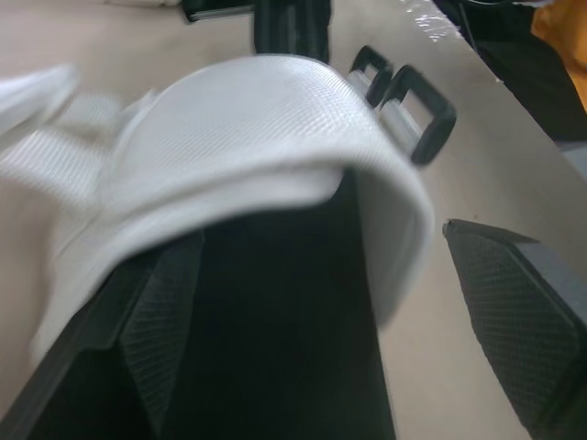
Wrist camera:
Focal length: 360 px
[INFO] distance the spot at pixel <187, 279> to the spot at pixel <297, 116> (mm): 43
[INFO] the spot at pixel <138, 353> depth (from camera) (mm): 61
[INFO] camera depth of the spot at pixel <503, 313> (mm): 72
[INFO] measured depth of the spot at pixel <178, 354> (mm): 76
